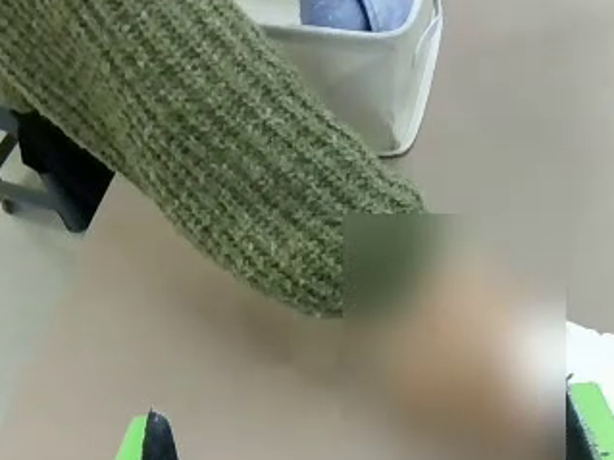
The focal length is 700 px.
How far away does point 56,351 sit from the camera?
54.2 cm

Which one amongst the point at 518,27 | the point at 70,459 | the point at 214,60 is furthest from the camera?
the point at 518,27

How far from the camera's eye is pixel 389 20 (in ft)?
1.918

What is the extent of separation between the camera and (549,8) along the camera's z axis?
72.4 centimetres

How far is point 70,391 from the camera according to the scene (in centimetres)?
52.0

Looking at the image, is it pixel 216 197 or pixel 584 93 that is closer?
pixel 216 197

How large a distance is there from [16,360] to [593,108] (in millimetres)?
1379

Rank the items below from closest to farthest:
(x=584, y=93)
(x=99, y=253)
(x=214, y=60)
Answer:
(x=214, y=60)
(x=99, y=253)
(x=584, y=93)

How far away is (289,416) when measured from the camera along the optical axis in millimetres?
497

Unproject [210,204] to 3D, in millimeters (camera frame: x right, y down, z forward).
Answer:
(-51, -13, 368)

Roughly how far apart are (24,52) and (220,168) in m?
0.134

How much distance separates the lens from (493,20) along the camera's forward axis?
71.7cm

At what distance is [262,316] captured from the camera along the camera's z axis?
0.547m

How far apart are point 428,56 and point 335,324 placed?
0.918ft

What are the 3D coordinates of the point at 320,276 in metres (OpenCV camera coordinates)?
(0.007, 0.025, 0.372)

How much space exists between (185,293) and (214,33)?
26.9 centimetres

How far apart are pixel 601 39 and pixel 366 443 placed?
0.498 m

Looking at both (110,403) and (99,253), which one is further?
(99,253)

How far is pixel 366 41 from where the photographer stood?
1.693 ft

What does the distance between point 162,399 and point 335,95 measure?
28.1 cm

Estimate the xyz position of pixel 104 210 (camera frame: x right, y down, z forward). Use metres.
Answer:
(-0.184, -0.017, 0.618)

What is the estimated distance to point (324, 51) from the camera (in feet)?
1.756

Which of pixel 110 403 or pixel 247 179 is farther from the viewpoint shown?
pixel 110 403
